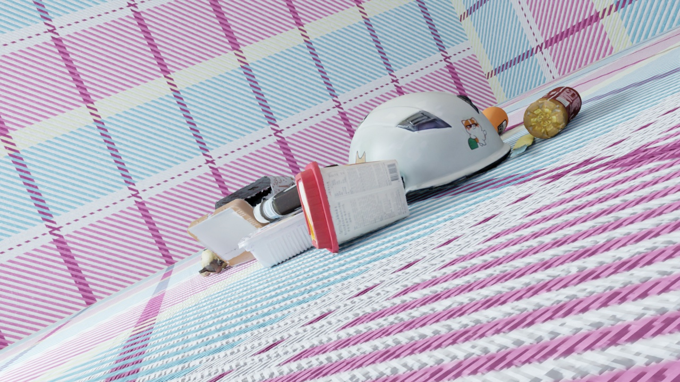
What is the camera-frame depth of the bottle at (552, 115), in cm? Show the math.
Edge pixels: (527, 130), (579, 94)
Real size across the view ≈ 9.8 cm
Size in pixels = √((579 − 527)² + (130 − 94)²) = 63 px
Focal length ≈ 490 px
Distance = focal length × real size ÷ size in pixels = 490 × 9.8 ÷ 63 = 76.2 cm
